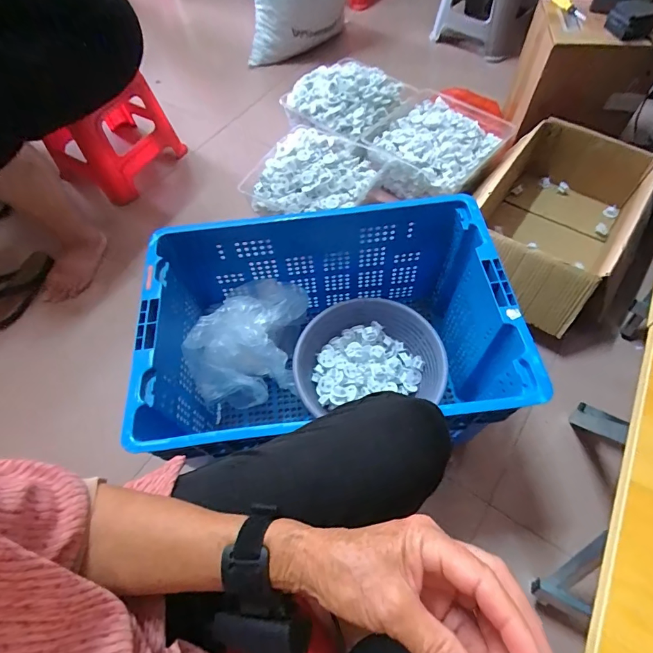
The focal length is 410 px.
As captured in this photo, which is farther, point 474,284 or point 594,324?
point 594,324

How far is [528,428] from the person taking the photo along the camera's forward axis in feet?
2.733

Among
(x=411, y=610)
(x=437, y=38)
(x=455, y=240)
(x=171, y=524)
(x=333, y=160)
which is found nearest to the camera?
(x=411, y=610)

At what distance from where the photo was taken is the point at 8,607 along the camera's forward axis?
232 millimetres

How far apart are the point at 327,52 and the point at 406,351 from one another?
4.103ft

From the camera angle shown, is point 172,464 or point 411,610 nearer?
point 411,610

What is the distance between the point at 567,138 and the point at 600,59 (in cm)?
17.4

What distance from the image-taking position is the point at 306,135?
105.7cm

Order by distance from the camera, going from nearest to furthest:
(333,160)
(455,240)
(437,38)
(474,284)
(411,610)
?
(411,610)
(474,284)
(455,240)
(333,160)
(437,38)

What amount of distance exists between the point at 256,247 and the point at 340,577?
0.631 meters

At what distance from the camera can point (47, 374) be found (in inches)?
42.58

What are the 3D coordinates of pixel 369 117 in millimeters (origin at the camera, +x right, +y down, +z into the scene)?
(119, -575, 1115)

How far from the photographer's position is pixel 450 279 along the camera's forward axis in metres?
0.843

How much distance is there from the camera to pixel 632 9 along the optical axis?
2.936 feet

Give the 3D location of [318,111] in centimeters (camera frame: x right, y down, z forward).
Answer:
(-2.2, -60.1, 113.5)

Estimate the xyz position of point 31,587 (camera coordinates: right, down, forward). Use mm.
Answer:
(-173, 153, 238)

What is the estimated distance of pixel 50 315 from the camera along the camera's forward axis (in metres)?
1.076

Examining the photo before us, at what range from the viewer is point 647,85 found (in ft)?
3.406

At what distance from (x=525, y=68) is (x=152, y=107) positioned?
3.667 ft

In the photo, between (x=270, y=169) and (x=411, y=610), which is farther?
(x=270, y=169)

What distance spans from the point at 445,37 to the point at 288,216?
1.335 metres

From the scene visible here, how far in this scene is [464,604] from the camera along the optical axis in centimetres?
27.2

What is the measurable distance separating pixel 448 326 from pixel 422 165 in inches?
17.76
